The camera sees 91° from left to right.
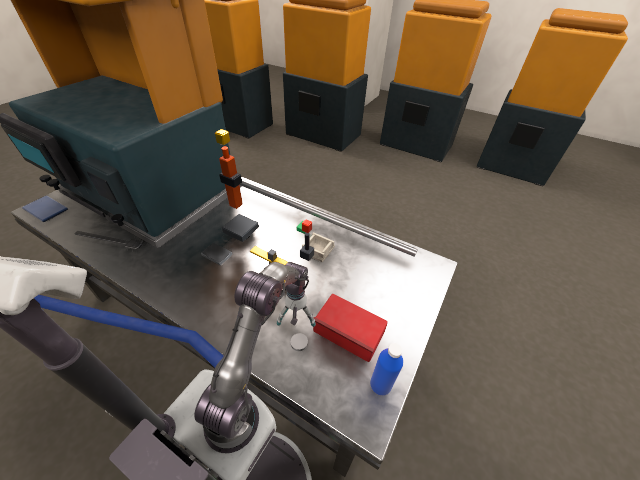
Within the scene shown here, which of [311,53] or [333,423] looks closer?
[333,423]

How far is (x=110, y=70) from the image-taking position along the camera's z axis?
1.791 m

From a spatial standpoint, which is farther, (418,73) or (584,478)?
(418,73)

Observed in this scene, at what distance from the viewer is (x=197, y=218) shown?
1786 millimetres

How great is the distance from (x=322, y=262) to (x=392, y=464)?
116.7 cm

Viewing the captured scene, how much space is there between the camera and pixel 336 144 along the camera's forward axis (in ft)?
13.318

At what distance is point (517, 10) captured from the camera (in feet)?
13.840

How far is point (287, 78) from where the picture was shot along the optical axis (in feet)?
12.642

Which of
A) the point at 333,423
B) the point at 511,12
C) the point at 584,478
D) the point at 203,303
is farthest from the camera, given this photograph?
the point at 511,12

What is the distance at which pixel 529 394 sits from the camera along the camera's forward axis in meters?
1.979

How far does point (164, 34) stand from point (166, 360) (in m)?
1.850

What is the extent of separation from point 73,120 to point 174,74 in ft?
1.691

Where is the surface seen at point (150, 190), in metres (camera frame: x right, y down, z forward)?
(-0.798, -0.233, 1.480)

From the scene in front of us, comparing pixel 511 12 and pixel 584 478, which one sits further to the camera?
pixel 511 12

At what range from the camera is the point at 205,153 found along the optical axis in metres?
1.683

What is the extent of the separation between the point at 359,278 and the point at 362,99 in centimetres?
320.3

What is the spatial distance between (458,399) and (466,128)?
4046mm

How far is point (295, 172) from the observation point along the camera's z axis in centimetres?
371.7

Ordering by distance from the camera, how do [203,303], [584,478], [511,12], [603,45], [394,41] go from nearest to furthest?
1. [203,303]
2. [584,478]
3. [603,45]
4. [511,12]
5. [394,41]

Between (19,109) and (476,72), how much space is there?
5.483 m

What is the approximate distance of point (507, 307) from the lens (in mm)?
2440

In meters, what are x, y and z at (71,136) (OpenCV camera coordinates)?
(-1.103, -0.459, 1.396)

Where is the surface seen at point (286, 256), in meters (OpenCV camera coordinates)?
(-0.172, 0.084, 1.611)
